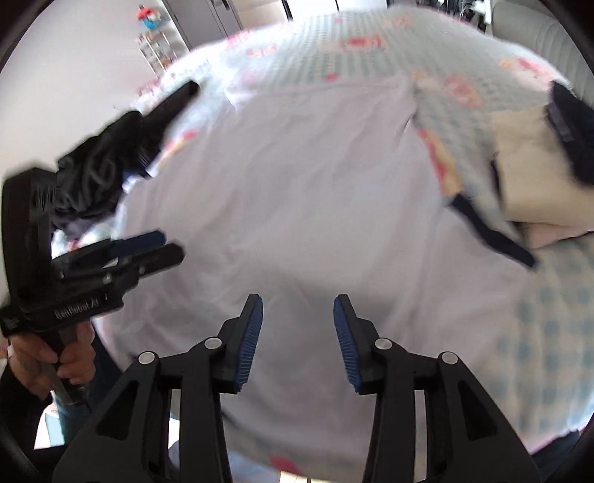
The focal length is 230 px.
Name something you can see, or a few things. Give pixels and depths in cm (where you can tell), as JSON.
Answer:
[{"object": "white garment", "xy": [297, 193], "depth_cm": 15.9}, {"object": "checked floral bedsheet", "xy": [353, 48]}]

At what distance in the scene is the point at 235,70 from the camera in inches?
11.94

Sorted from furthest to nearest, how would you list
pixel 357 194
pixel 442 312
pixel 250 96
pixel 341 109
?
pixel 250 96 → pixel 341 109 → pixel 357 194 → pixel 442 312

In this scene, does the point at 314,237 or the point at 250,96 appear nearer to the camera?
the point at 314,237

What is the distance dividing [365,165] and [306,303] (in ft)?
0.343

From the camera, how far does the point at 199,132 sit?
0.759 feet

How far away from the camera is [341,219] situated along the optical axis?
5.54 inches

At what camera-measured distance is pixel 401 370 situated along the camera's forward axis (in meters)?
0.061

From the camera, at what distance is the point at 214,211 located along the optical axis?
0.173 metres

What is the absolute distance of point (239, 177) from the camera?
18.1cm

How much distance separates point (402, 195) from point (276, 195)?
0.088 meters

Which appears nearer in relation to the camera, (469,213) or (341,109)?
(469,213)

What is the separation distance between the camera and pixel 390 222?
0.427 ft

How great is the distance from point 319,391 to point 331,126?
7.89 inches

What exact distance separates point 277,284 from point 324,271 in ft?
0.096

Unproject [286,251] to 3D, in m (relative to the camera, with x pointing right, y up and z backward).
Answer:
(-0.006, -0.005, -0.142)

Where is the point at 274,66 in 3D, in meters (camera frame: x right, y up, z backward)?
(-0.032, 0.265, -0.268)

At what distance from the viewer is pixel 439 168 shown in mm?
136
